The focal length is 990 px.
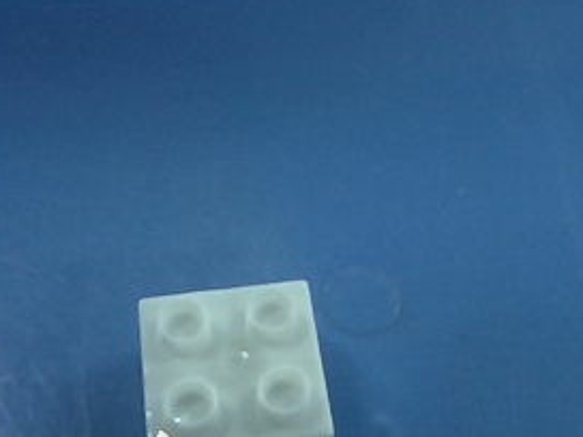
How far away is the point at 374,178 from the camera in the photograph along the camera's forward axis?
0.229 meters

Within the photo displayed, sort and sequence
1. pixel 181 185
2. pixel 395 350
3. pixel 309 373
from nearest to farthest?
pixel 309 373 < pixel 395 350 < pixel 181 185

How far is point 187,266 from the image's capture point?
0.215m

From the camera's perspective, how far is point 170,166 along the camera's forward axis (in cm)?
23.0

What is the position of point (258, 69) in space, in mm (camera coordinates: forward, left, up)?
(247, 8, 37)

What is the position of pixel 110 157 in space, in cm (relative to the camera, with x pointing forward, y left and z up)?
(23.1, 4.1, 1.4)

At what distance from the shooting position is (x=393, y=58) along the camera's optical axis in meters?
0.251

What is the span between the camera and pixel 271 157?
0.760 ft

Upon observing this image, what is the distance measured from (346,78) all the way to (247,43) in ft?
0.089

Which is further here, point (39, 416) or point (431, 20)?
point (431, 20)

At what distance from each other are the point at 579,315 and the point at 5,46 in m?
0.152

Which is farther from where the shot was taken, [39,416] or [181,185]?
[181,185]

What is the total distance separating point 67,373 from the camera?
0.200 m

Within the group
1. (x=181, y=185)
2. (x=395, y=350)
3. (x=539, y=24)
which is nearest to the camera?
(x=395, y=350)

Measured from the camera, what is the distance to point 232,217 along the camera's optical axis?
22.2cm

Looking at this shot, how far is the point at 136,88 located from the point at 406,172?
0.069m

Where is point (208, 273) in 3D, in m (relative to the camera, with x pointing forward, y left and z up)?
(0.214, 0.018, -0.012)

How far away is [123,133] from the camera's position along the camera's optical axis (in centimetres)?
23.5

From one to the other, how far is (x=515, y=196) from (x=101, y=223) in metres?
0.094

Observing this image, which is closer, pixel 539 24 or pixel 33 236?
pixel 33 236

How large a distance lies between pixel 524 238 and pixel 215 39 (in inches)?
3.67

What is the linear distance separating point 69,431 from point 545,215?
0.370 ft

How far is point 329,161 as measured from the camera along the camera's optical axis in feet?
0.760
